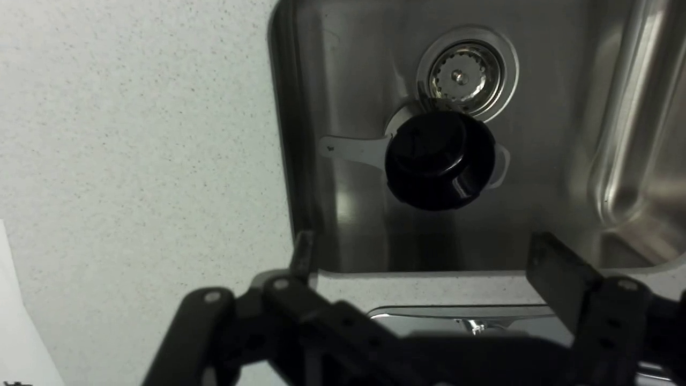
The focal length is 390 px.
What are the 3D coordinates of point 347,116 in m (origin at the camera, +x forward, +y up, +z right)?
(0.480, 0.095, 0.003)

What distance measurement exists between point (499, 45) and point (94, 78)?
40.4cm

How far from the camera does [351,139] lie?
415mm

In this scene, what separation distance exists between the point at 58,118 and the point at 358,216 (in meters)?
0.33

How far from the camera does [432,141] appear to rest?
0.47m

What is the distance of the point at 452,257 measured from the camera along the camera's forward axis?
0.45 meters

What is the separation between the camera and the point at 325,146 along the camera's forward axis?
0.42 metres

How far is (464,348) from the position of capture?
0.301ft

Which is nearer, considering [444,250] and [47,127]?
[47,127]

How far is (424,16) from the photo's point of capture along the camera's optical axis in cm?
43.5

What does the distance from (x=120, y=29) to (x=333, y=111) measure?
0.780 ft

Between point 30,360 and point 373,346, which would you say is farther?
point 30,360

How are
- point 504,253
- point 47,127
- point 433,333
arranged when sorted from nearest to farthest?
point 47,127
point 433,333
point 504,253

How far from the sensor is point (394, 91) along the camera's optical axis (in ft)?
1.54

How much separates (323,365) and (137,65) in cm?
30.1

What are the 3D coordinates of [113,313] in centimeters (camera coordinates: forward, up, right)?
(42.7, -13.0, -25.1)

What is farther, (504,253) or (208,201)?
(504,253)

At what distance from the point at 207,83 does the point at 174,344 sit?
26.5 centimetres

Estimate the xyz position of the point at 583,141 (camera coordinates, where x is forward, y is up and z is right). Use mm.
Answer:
(472, 63, 287)

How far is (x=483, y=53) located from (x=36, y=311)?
575 mm

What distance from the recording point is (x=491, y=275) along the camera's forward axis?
386mm

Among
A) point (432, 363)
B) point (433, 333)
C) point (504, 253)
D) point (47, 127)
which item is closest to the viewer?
point (432, 363)

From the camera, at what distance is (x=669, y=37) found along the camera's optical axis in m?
0.39
